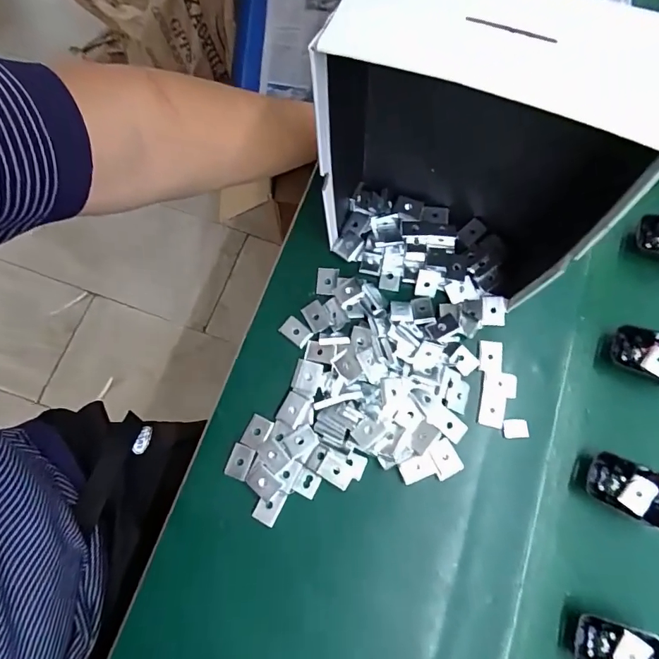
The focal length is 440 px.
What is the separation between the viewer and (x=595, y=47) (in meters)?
0.252

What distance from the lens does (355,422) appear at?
1.301 ft

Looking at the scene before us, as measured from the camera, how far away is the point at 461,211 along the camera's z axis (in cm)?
45.0

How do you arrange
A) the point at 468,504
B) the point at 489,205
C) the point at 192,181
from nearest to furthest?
1. the point at 192,181
2. the point at 468,504
3. the point at 489,205

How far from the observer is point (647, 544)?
66.3cm

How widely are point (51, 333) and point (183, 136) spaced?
1014 mm

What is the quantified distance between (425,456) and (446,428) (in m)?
0.032

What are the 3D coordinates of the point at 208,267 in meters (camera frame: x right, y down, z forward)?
(-0.320, -0.167, 1.185)

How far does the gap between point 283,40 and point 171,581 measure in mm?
976

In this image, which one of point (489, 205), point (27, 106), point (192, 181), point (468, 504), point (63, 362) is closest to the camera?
point (27, 106)

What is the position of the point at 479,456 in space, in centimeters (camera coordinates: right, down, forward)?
(13.4, 11.1, 39.8)

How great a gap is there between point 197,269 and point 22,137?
944mm

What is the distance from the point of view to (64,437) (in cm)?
52.5

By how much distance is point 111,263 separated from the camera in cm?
115.3

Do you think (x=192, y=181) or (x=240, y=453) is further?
(x=240, y=453)

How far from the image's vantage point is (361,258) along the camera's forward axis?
44.5cm

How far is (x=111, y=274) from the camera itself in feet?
3.789

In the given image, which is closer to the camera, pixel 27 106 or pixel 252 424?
pixel 27 106

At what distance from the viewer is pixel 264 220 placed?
3.877 feet

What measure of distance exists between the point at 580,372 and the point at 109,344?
1.073 metres

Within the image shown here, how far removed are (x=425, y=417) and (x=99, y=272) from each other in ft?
3.412

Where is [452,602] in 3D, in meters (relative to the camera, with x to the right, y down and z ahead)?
(0.101, 0.222, 0.374)

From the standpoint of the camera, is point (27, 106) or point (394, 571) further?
point (394, 571)
